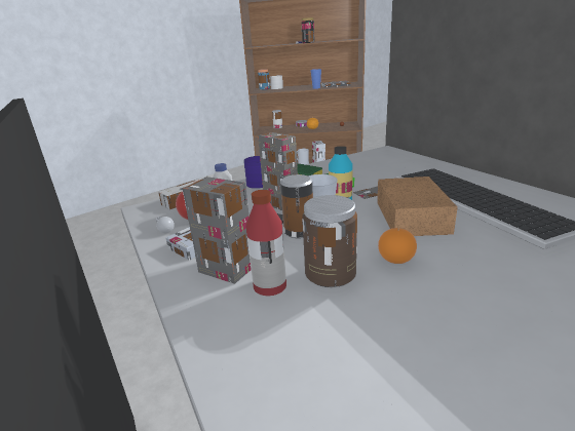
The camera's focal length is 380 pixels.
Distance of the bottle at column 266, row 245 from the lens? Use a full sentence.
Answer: The camera is separated from the bottle at column 266, row 245 by 0.592 m.
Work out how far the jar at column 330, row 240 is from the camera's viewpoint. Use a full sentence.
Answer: Seen from the camera, the jar at column 330, row 240 lies at a depth of 0.598 m.
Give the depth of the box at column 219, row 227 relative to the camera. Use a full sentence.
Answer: The range from the camera to the box at column 219, row 227 is 0.629 m.
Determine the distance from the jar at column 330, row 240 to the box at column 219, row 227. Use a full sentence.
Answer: The direct distance between the jar at column 330, row 240 and the box at column 219, row 227 works out to 0.184 m.
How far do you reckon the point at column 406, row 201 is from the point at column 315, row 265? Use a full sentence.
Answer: In the real scene, the point at column 406, row 201 and the point at column 315, row 265 are separated by 0.279 m, point to point.
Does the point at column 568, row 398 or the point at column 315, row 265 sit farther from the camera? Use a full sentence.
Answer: Of the point at column 568, row 398 and the point at column 315, row 265, the camera is farther from the point at column 315, row 265.
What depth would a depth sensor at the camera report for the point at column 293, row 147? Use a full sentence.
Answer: In this image, the depth of the point at column 293, row 147 is roughly 0.881 m.
